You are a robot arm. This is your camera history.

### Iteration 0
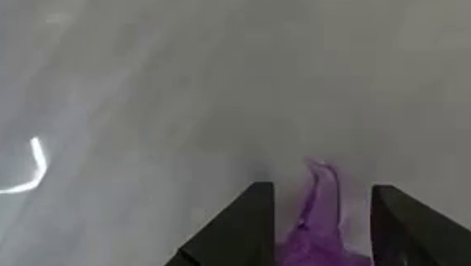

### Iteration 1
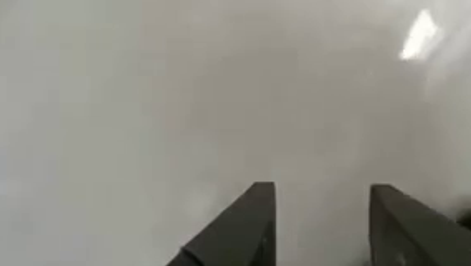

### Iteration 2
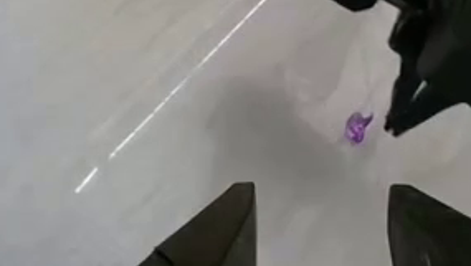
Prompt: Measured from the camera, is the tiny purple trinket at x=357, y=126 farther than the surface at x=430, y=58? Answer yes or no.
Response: Yes

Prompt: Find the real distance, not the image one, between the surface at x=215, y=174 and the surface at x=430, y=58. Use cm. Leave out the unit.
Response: 15.3

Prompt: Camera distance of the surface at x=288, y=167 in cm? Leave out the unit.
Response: 36.1

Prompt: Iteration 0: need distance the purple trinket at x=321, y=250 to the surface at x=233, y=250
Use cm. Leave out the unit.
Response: 4.7

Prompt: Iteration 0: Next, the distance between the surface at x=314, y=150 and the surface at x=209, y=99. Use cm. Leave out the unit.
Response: 2.5

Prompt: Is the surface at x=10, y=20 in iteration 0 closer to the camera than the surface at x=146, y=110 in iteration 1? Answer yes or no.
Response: Yes

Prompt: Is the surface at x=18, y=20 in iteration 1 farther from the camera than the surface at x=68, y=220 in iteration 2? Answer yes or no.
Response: No

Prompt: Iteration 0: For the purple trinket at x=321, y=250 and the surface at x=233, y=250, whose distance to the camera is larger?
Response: purple trinket at x=321, y=250

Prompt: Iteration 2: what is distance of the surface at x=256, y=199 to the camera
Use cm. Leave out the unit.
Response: 34.6

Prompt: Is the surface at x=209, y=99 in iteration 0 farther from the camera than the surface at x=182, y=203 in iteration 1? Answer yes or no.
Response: No

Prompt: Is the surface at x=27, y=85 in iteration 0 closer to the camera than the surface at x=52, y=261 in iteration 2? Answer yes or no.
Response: Yes

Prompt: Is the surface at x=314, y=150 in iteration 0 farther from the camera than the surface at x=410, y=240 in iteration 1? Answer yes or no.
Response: Yes

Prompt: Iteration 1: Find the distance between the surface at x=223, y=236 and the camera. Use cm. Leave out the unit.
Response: 8.1

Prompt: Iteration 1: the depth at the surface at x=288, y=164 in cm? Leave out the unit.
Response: 19.3

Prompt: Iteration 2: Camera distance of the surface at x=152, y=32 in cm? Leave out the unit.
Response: 36.7

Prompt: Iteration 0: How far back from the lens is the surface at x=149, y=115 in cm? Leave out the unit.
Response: 10.2

